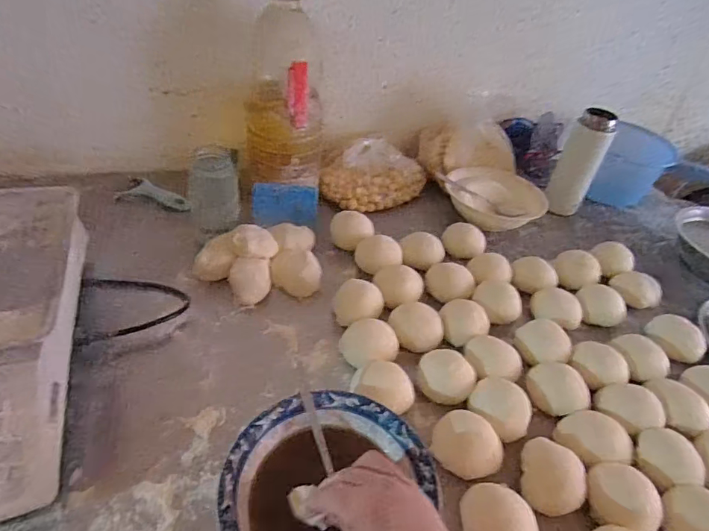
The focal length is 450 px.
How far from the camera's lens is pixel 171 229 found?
688mm

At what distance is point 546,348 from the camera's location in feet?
1.77

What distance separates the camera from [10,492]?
35.9cm

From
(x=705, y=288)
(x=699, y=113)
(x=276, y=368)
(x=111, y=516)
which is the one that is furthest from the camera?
(x=699, y=113)

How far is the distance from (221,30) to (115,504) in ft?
2.11

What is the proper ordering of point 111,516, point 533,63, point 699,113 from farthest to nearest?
point 699,113, point 533,63, point 111,516

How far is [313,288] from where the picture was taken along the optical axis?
0.60m

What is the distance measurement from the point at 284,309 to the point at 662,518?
440mm

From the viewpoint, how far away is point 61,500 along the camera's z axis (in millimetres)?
383

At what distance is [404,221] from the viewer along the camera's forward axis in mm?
751

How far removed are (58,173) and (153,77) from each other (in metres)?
0.22

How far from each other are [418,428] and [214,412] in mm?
211

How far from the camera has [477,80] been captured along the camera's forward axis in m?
0.85

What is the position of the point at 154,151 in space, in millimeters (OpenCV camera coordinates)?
(-333, -191, 757)

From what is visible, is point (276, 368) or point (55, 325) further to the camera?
point (276, 368)

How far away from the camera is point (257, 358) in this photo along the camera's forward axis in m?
0.52

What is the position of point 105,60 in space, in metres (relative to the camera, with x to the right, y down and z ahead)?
(-0.374, -0.308, 0.681)

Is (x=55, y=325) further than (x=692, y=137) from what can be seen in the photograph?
No

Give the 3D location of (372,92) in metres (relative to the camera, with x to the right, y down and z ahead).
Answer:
(0.033, -0.314, 0.820)

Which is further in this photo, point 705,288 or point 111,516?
point 705,288

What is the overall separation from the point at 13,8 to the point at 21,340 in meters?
0.51

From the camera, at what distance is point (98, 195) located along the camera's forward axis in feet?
2.33

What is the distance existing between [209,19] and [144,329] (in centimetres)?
47.3
